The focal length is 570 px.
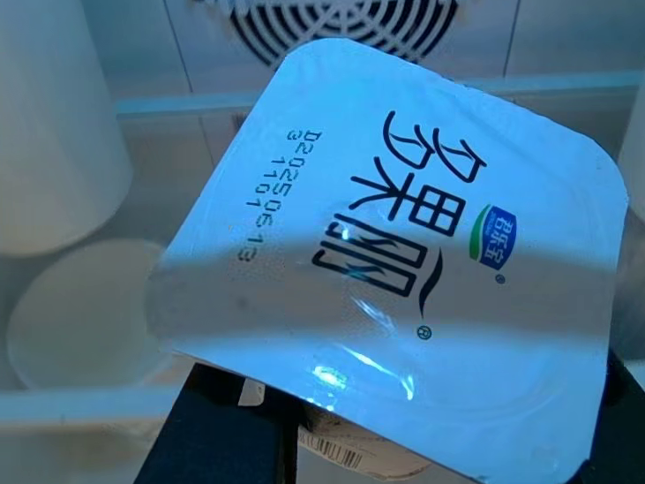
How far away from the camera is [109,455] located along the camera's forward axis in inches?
11.27

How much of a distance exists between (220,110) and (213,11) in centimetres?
3.3

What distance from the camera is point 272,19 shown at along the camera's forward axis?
0.670ft

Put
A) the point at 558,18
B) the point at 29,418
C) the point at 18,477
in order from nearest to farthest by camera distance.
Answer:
the point at 29,418 < the point at 558,18 < the point at 18,477

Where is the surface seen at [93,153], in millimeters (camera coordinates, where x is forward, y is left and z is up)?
(177, 69, 27)

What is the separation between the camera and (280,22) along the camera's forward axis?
20.5 centimetres

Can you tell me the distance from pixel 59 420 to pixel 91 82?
9.5 centimetres

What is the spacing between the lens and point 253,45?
21.2 cm

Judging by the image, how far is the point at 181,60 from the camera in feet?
0.71

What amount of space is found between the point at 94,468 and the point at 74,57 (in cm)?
20.9

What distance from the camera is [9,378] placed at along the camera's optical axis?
241 millimetres

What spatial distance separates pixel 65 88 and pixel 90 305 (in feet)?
0.33

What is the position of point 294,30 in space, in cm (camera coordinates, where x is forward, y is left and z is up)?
(20.8, 1.0, 7.5)

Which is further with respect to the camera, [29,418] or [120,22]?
[120,22]

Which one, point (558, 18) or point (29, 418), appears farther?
point (558, 18)

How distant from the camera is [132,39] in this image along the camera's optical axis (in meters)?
0.21

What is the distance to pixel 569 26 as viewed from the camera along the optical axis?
0.20 metres

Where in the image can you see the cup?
[393, 268]
